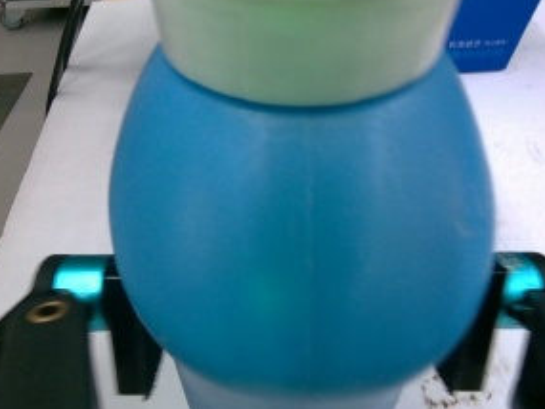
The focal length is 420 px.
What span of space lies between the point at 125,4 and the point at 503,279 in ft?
1.59

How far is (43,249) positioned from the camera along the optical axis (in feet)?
0.78

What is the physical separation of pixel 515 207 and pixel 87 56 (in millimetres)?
373

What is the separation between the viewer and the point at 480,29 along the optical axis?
333 millimetres

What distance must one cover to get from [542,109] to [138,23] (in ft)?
1.23

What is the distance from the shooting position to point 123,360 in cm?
8.3

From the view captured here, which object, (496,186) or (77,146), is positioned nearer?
(496,186)

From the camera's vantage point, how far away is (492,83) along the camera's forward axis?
35.3cm

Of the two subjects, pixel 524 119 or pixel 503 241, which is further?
pixel 524 119

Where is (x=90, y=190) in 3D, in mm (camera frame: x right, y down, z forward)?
(-121, -10, 268)

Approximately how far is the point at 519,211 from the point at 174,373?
21.9 cm

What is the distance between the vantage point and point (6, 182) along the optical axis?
1.13 meters

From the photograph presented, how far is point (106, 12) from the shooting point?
0.44m

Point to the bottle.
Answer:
(303, 226)

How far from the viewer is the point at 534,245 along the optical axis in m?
0.24

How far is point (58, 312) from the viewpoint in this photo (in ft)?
0.22

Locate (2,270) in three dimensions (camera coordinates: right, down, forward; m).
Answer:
(-0.155, 0.038, 0.226)

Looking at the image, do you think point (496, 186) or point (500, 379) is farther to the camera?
point (496, 186)
